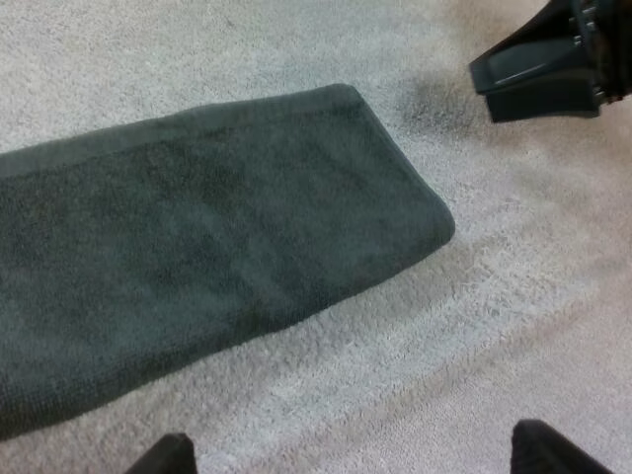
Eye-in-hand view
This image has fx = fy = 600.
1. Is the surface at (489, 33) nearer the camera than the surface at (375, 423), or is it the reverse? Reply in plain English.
The surface at (375, 423).
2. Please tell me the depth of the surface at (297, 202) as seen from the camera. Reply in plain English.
It's 13.7 in away.
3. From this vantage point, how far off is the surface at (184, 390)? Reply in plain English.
Depth: 11.0 in.
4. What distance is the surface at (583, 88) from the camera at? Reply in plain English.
The surface at (583, 88) sits about 14.7 in away.
